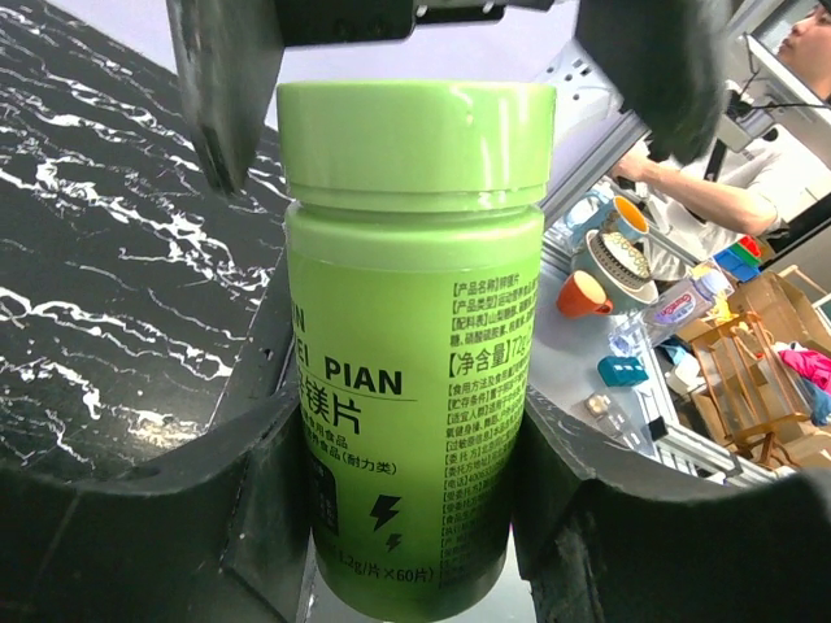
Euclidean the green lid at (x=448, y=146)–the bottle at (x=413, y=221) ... 1.2 centimeters
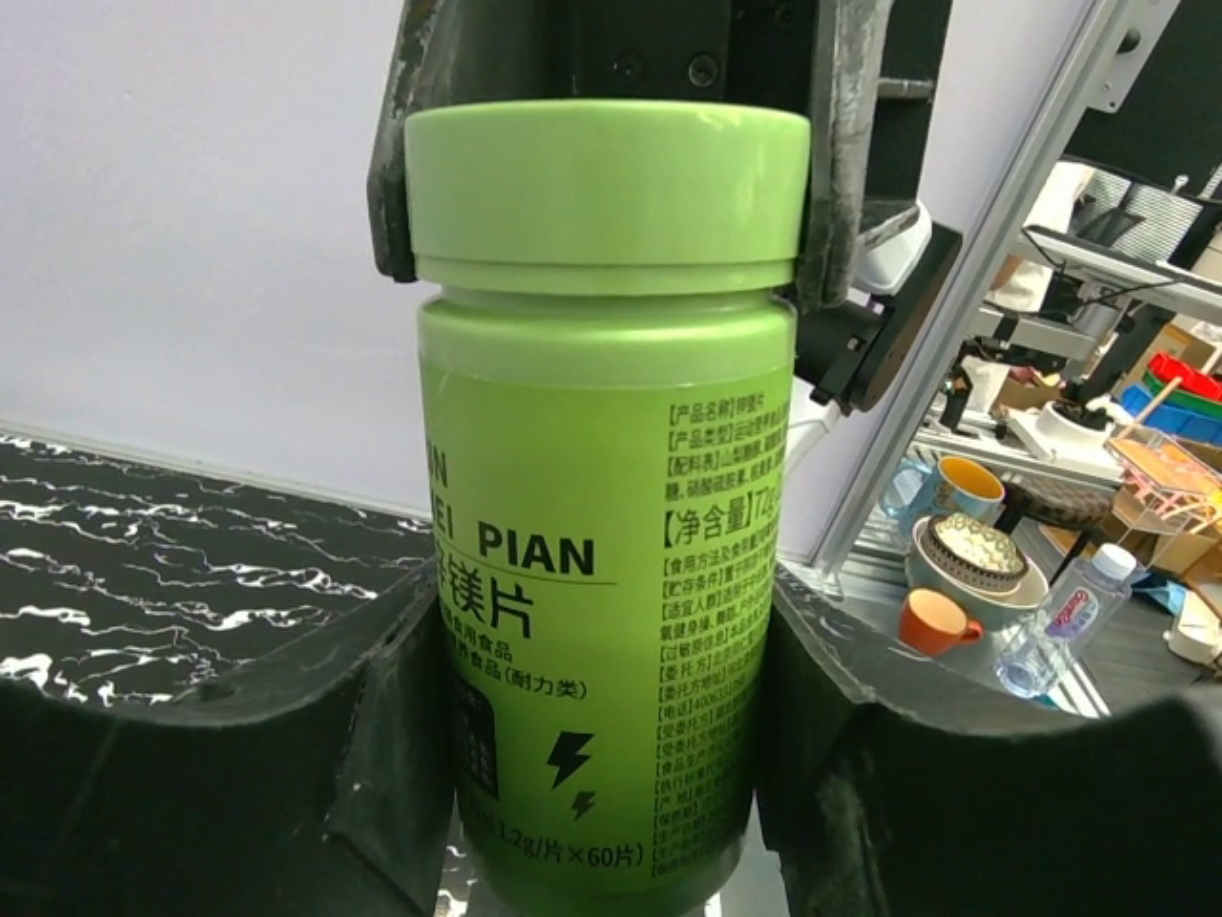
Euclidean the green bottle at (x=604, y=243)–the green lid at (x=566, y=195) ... 0.6 centimeters
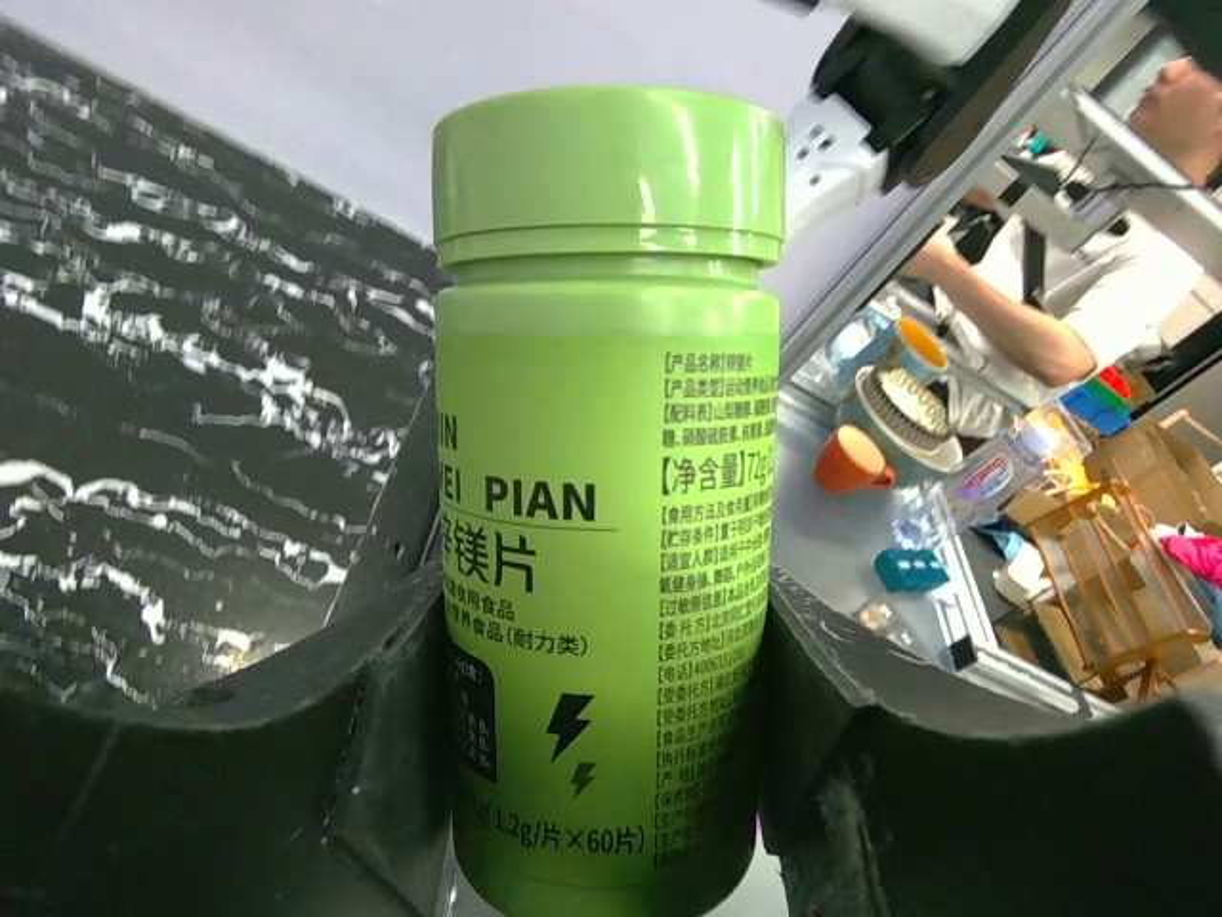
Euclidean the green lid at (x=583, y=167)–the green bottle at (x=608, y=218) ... 0.6 centimeters
